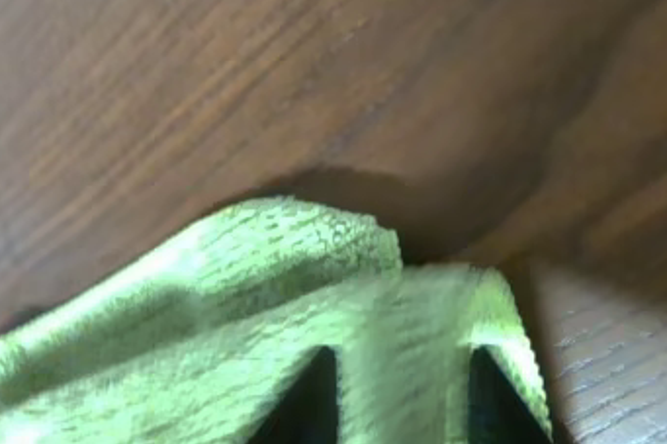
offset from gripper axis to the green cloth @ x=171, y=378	6 cm left and 5 cm down.
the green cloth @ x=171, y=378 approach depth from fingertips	6 cm.
